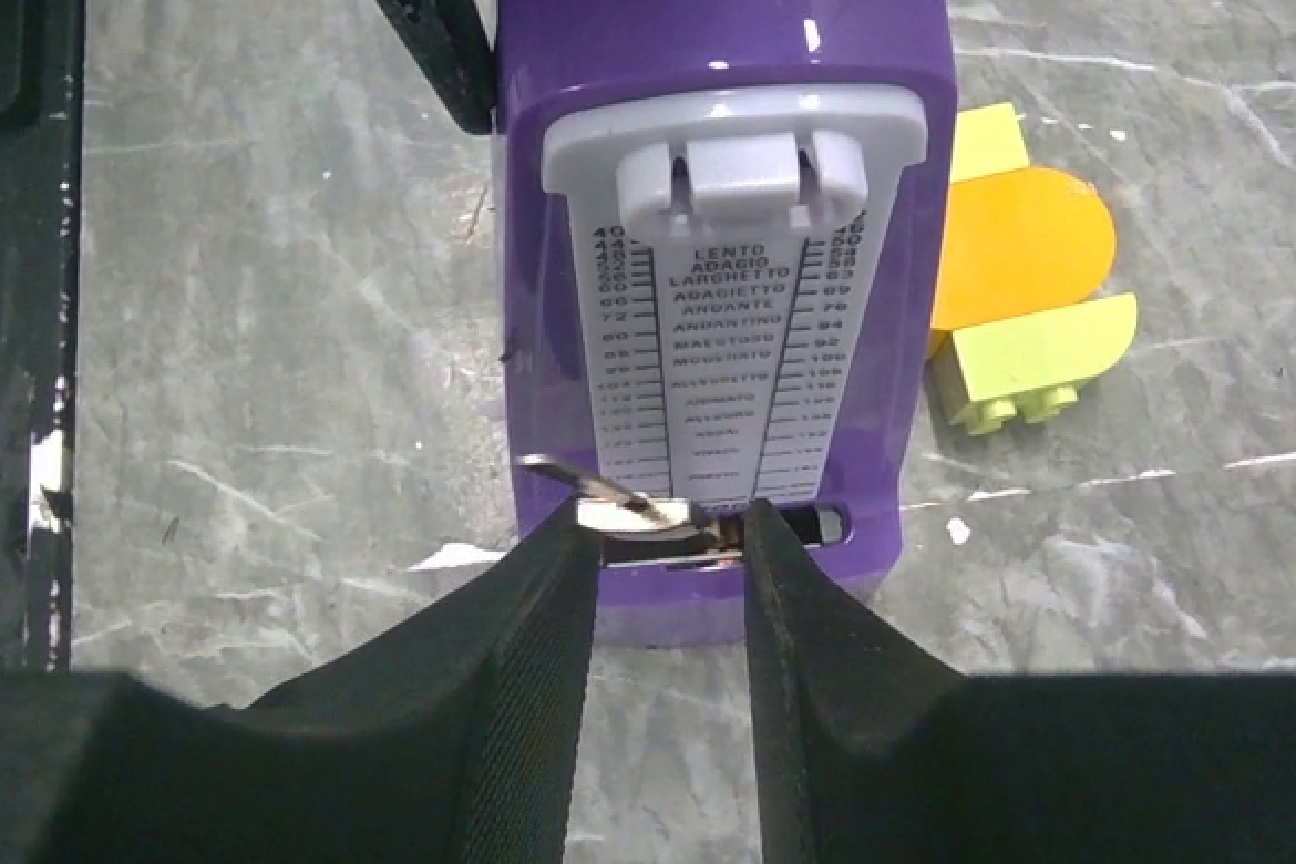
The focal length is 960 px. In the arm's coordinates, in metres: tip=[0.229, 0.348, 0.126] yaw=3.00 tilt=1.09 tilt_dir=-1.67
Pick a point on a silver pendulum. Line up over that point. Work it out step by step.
Silver pendulum: pixel (632, 515)
Where the gripper would land: (664, 519)
Gap right in the image ≈ -0.004 m
Gap up in the image ≈ 0.001 m
Image right, in the arm's axes = (cos(yaw), sin(yaw)) = (cos(3.00), sin(3.00)) = (-0.990, 0.141)
Image up, in the arm's axes = (-sin(yaw), cos(yaw)) = (-0.141, -0.990)
Move = gap right · image right + gap up · image up = -0.004 · (-0.990, 0.141) + 0.001 · (-0.141, -0.990) = (0.004, -0.002) m
Target = tip + move = (0.229, 0.348) + (0.004, -0.002) = (0.233, 0.346) m
Distance to move = √(0.004² + (-0.002)²) = 0.004 m
Lined up already (within 0.02 m)? 0.004 < 0.02, so yes
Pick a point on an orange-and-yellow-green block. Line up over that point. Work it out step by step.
Orange-and-yellow-green block: pixel (1020, 293)
Where the gripper would land: (664, 519)
Gap right in the image ≈ 0.080 m
Gap up in the image ≈ 0.066 m
Image right, in the arm's axes = (cos(yaw), sin(yaw)) = (cos(3.00), sin(3.00)) = (-0.990, 0.141)
Image up, in the arm's axes = (-sin(yaw), cos(yaw)) = (-0.141, -0.990)
Move = gap right · image right + gap up · image up = 0.080 · (-0.990, 0.141) + 0.066 · (-0.141, -0.990) = (-0.089, -0.054) m
Target = tip + move = (0.229, 0.348) + (-0.089, -0.054) = (0.140, 0.294) m
Distance to move = √((-0.089)² + (-0.054)²) = 0.104 m
Lined up already (within 0.02 m)? 0.104 ≥ 0.02, so no
